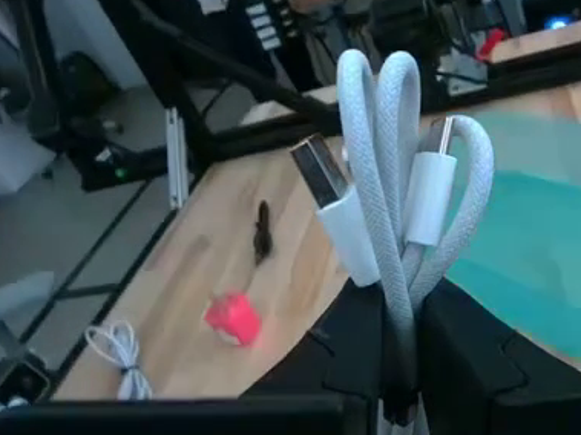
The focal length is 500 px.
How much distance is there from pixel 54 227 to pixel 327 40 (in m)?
2.371

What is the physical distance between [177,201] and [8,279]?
2739 mm

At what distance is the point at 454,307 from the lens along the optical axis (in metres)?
0.083

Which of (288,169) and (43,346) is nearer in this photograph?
(288,169)

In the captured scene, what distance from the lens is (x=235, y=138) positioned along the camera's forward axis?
2.738 ft

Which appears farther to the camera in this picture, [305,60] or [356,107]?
[305,60]

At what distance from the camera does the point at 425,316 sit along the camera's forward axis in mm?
85

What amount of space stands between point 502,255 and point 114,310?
0.446 metres

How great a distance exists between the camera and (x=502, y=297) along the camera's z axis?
342 mm

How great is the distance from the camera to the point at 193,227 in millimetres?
696

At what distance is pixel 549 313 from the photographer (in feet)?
0.996

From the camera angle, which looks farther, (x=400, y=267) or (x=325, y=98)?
(x=325, y=98)

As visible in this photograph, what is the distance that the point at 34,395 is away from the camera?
1.743ft

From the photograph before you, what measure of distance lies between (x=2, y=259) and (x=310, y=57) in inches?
98.05

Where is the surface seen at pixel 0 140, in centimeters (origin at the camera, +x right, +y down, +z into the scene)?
(-217.4, -59.0, 407.9)

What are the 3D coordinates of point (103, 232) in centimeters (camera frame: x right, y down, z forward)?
(-107.6, 8.4, 307.8)

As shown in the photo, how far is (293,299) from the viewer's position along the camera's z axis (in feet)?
1.628

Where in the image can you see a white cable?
(397, 140)
